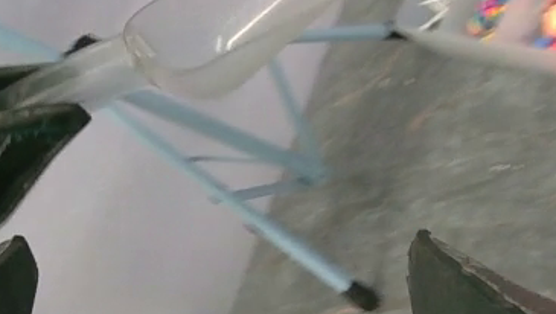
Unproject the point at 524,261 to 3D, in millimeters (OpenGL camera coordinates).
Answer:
(151, -65, -416)

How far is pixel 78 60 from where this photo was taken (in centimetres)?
29.5

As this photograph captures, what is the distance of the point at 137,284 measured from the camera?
2.761ft

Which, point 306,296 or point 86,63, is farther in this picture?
point 306,296

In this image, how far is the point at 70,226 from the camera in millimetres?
810

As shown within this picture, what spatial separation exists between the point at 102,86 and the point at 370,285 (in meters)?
0.335

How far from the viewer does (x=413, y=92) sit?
2.019 feet

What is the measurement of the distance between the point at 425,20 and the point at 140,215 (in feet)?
1.463

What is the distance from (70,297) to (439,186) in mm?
505

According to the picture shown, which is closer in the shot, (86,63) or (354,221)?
(86,63)

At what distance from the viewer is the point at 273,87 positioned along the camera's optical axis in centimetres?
90.7

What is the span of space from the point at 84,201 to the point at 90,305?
0.133 m

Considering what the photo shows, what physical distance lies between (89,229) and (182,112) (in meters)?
0.298

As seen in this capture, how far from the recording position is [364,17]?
0.782m

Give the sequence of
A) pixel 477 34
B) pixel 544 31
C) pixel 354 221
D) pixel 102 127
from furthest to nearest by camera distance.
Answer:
pixel 102 127 → pixel 354 221 → pixel 477 34 → pixel 544 31

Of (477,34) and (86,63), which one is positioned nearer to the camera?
(86,63)

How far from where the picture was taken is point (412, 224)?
536mm

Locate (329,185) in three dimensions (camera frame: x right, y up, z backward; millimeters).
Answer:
(52, -30, -692)

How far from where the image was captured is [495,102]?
1.656 ft

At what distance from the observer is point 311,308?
2.049 ft

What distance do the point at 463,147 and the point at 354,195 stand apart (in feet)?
0.483

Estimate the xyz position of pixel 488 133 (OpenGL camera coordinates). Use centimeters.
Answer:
(15.3, 1.7, -49.8)

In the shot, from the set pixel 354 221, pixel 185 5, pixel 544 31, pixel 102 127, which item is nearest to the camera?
pixel 185 5
